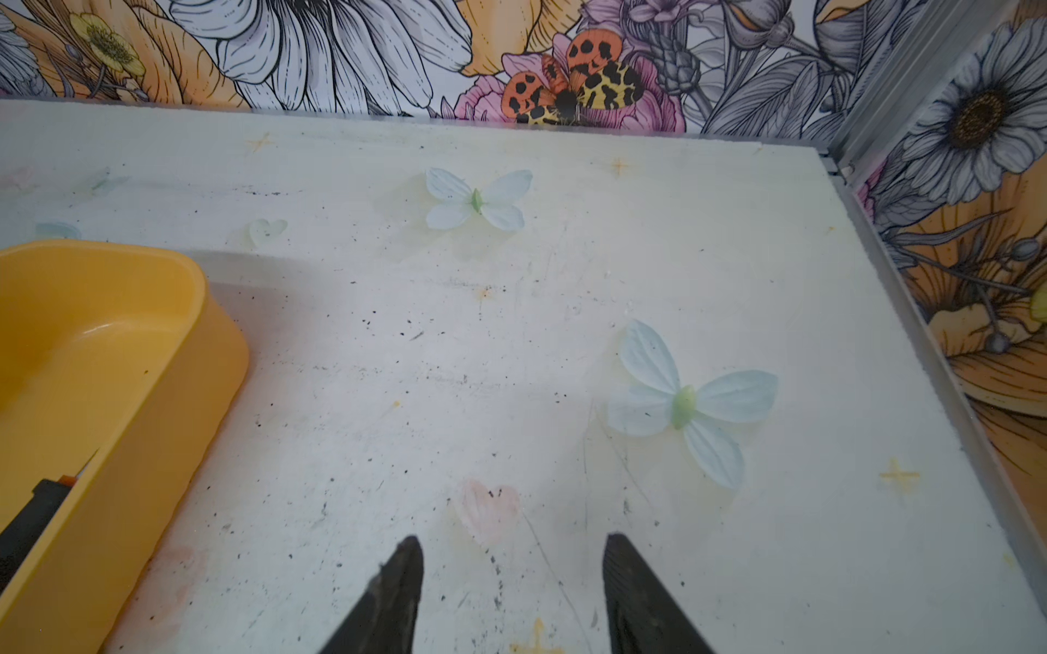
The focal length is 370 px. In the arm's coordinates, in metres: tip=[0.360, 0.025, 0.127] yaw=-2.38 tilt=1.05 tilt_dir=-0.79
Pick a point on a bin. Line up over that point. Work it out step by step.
Bin: pixel (143, 396)
Where the gripper would land: (521, 571)
Error right in the image: about -0.178 m
Error up in the image: about 0.062 m
Image right, in the arm's axes = (cos(yaw), sin(yaw)) = (cos(-2.38), sin(-2.38)) = (-0.724, -0.690)
Image up, in the arm's axes = (-sin(yaw), cos(yaw)) = (0.690, -0.724)
Move = error right * image right + error up * image up = -0.178 * (-0.724, -0.690) + 0.062 * (0.690, -0.724) = (0.172, 0.078) m
Goal = tip + move = (0.360, 0.025) + (0.172, 0.078) = (0.532, 0.103) m
Length of the move = sqrt(0.172^2 + 0.078^2) = 0.189 m
Lined up before moving (within 0.02 m)? 0.189 >= 0.02, so no
